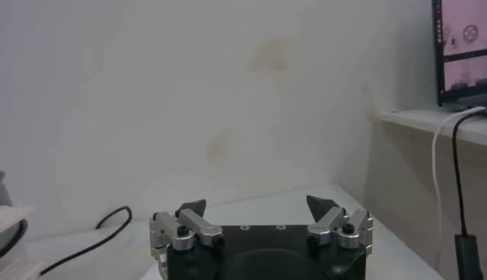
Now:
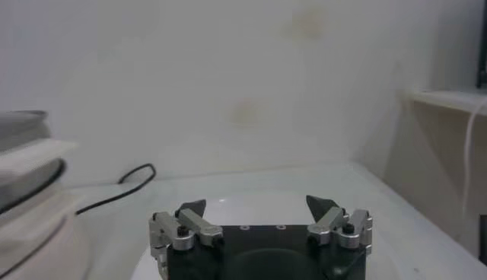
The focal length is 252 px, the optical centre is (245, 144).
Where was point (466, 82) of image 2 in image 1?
[428, 101]
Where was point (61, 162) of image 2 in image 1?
[21, 224]
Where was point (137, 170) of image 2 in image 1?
[113, 213]
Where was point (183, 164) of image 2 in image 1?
[161, 203]
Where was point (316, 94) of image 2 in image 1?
[288, 123]
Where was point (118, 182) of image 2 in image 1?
[95, 227]
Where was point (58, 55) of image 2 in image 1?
[27, 104]
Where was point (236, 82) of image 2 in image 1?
[208, 118]
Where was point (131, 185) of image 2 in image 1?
[109, 230]
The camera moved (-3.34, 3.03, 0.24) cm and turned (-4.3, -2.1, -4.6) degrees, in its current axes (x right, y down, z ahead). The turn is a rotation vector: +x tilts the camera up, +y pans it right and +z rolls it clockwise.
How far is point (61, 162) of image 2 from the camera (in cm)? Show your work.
Same point in image 1: (21, 224)
Lens distortion: small
Corrected for the turn = (21, 224) rotated by (4.3, 2.1, 4.6) degrees = (36, 185)
Shift in x = 36 - 61 = -25 px
Pixels from centre = 36 - 245 = -209 px
Depth = (focal length · move right - pixels from centre · move ahead) / shift = (252 · (-3.34) - (-209) · 0.24) / (-25) = (-841.68 - (-50.16)) / (-25) = -791.52 / (-25) = 31.7 cm
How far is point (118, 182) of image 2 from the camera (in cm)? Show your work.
Same point in image 1: (95, 227)
Lens distortion: small
Corrected for the turn = (95, 227) rotated by (4.3, 2.1, 4.6) degrees = (105, 194)
Shift in x = 105 - 118 = -13 px
Pixels from centre = 105 - 245 = -140 px
Depth = (focal length · move right - pixels from centre · move ahead) / shift = (252 · (-3.34) - (-140) · 0.24) / (-13) = (-841.68 - (-33.6)) / (-13) = -808.08 / (-13) = 62.2 cm
